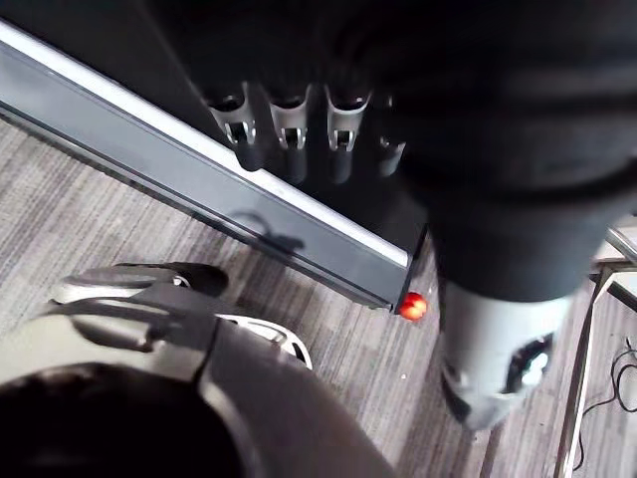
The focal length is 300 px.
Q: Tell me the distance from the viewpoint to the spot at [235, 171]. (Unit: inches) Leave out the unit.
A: 19.3
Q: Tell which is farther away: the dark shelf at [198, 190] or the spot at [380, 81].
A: dark shelf at [198, 190]
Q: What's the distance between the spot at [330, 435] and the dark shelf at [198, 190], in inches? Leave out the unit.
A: 16.9
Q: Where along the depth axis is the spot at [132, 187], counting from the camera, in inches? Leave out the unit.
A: 21.3
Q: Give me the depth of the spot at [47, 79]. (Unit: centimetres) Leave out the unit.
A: 41.6
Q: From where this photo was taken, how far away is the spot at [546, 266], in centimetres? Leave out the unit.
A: 6.9
